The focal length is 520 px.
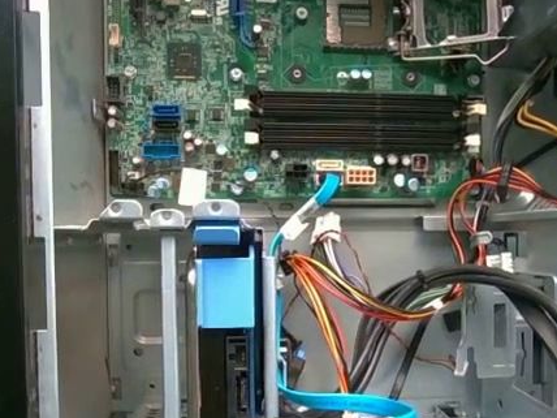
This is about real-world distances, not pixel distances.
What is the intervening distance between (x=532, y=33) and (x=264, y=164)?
182 mm

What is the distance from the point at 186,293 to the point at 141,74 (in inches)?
7.45

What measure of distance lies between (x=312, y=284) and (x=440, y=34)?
0.639ft

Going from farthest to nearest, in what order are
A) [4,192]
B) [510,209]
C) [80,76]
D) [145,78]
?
1. [145,78]
2. [510,209]
3. [80,76]
4. [4,192]

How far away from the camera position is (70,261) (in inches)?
10.79

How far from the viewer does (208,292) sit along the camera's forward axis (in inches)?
7.66

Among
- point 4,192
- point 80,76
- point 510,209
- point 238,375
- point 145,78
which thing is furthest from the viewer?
point 145,78

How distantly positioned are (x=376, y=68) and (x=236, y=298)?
0.22m

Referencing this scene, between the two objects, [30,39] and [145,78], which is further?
[145,78]

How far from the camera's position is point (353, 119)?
344 mm

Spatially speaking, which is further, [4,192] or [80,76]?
[80,76]

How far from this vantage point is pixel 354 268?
354 millimetres

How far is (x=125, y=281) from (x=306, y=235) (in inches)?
4.97

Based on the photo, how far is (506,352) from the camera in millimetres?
300

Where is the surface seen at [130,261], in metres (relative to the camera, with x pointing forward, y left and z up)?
(0.351, 0.099, -0.036)

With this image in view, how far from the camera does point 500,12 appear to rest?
1.074 ft

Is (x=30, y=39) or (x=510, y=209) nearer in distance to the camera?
(x=30, y=39)

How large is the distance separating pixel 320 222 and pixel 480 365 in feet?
0.45

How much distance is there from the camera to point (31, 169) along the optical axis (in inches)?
7.25

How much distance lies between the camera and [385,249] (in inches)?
14.07

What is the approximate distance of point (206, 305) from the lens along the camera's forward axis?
0.636ft

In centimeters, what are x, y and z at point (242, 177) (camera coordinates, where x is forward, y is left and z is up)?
(34.1, 2.3, 2.0)

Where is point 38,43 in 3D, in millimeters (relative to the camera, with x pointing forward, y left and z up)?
(187, 83, 57)
